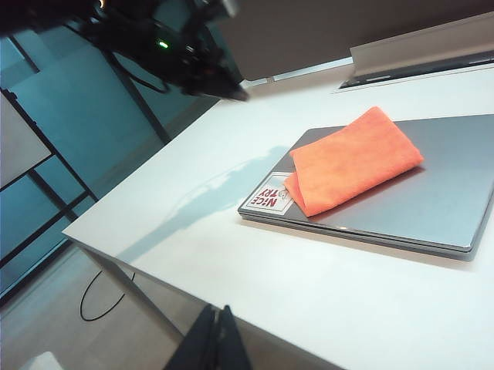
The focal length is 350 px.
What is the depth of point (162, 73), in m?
0.440
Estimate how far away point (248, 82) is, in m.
1.234
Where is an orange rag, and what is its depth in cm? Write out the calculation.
Position in the image: (355, 158)
Edges: (288, 192), (402, 132)
Size in pixels = √((402 - 288)² + (192 - 132)²) = 129 px
Actual size ≈ 17.2 cm
Distance = focal length · actual size / size in pixels = 350 · 17.2 / 129 = 46.7 cm
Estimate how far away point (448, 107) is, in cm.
54.3
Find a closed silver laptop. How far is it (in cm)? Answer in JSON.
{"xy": [432, 177], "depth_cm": 40.9}
